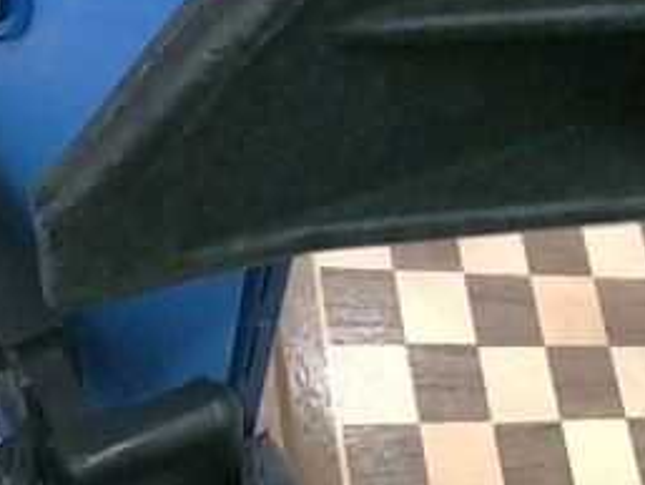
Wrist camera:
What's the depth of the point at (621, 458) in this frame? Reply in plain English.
The camera is 15.4 in from the point at (621, 458).
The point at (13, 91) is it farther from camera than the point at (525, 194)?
Yep
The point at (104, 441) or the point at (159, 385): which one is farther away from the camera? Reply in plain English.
The point at (159, 385).
